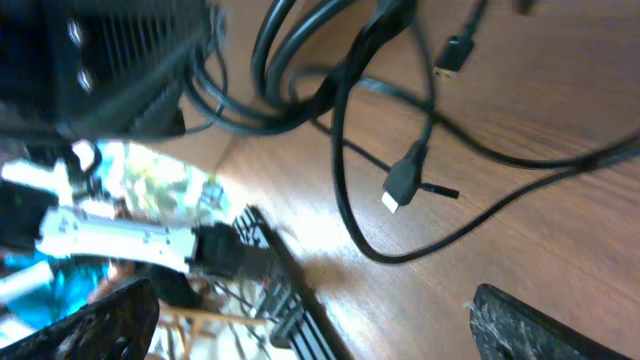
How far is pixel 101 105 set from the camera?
14.9 centimetres

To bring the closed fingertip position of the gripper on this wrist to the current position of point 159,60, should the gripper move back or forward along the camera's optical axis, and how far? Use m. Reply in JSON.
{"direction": "forward", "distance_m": 0.051}

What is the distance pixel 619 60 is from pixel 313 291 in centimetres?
46.5

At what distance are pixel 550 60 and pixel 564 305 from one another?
0.258m

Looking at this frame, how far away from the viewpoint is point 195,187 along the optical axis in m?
2.718

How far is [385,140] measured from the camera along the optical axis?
0.511m

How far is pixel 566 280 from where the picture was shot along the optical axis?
0.280 meters

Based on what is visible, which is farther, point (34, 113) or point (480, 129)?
point (480, 129)

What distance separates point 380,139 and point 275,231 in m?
0.288

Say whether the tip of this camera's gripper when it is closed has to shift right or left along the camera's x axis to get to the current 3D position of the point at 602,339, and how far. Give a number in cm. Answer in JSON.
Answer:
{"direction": "right", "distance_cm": 22.2}

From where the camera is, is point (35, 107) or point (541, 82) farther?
point (541, 82)

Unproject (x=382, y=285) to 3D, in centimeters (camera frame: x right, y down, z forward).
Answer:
(8.5, 13.8, 42.2)

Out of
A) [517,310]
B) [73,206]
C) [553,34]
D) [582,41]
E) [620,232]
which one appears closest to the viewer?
[517,310]

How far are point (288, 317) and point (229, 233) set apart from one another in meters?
0.162

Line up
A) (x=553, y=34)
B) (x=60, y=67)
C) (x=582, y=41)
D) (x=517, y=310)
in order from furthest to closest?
(x=553, y=34), (x=582, y=41), (x=60, y=67), (x=517, y=310)

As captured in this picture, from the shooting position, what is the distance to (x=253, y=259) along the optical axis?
555 millimetres

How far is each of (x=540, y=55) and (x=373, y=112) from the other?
248 mm

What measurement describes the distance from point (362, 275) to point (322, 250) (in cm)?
10.0

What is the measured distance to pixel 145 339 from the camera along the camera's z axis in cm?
8.8

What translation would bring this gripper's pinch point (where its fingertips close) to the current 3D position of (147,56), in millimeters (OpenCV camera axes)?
(-77, -91, 52)

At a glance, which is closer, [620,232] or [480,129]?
[620,232]

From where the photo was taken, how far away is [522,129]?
1.160 feet

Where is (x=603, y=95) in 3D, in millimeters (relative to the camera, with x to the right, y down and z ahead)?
(274, -80, 308)

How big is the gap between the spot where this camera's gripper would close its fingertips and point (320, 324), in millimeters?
425

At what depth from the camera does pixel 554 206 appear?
1.002 feet

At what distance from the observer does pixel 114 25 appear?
0.146 m

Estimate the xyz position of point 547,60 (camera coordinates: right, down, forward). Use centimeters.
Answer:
(25.7, -13.3, 35.9)
